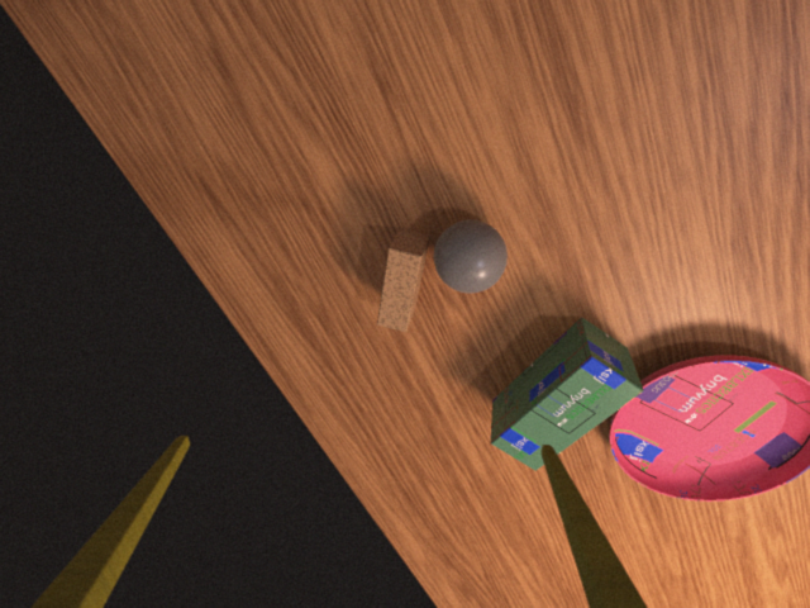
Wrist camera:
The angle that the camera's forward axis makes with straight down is 32°.
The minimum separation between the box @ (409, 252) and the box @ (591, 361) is 10.1 cm.
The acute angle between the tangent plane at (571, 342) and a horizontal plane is 90°.
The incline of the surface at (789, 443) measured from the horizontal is 37°.
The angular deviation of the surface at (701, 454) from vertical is 90°.
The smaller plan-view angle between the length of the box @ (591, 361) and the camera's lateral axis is 59°.
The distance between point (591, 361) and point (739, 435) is 16.5 cm.
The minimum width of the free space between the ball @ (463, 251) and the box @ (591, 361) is 7.2 cm.
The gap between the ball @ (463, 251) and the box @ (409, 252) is 0.6 cm.
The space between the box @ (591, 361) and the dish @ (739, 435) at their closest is 1.7 cm.
